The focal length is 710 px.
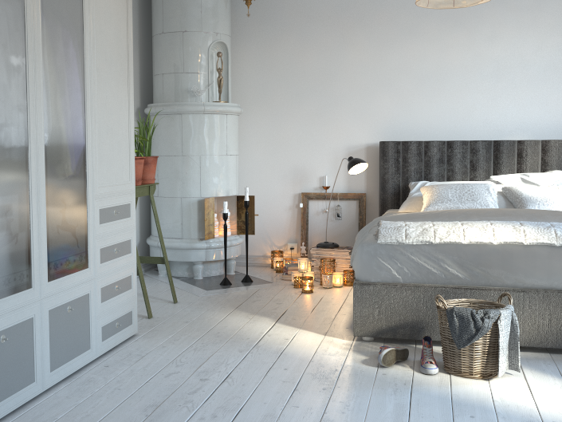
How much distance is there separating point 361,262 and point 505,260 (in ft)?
2.26

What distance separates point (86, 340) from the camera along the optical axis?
3235mm

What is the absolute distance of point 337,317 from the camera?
13.8ft

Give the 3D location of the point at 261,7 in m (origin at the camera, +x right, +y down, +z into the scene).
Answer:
(-0.16, -1.69, 5.82)

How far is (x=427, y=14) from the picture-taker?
18.3 feet

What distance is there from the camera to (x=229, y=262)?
18.2ft

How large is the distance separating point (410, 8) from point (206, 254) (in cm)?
250

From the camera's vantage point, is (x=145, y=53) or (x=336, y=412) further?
(x=145, y=53)

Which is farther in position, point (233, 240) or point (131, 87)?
point (233, 240)

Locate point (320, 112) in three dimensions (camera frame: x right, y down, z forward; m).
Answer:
(0.32, -0.80, 5.80)

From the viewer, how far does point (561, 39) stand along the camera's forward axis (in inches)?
212

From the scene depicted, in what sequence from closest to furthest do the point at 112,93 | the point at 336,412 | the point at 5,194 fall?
the point at 336,412
the point at 5,194
the point at 112,93

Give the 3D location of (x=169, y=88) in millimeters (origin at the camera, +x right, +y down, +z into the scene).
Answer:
(-848, -926, 5311)

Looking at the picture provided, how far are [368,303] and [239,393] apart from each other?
99cm

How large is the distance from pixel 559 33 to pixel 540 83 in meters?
0.38

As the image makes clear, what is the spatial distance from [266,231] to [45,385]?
3263mm

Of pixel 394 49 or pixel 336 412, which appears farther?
pixel 394 49

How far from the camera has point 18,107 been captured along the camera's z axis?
3.27 metres

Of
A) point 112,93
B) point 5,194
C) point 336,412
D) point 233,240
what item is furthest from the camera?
point 233,240

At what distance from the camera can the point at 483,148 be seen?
5407 millimetres

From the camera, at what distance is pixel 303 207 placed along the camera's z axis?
19.2 feet

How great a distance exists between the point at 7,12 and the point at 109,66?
2.03 ft

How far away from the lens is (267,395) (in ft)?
9.51
